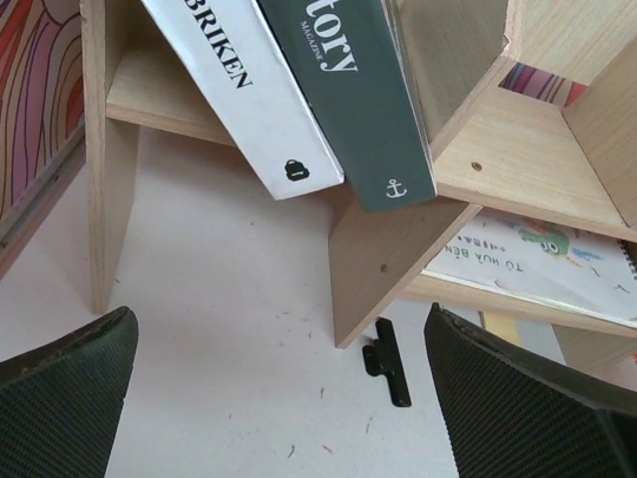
Compute the distance along the gripper's forward axis from the finger tips to the dark grey hardback book at [336, 31]. Use millimetres. Roughly is fine. Leave out the unit. 92
How far do I need to slide sideways to line up with the dark grey hardback book at [336, 31] (millimetres)? Roughly is fine. Leave out the unit. Count right as positive. 21
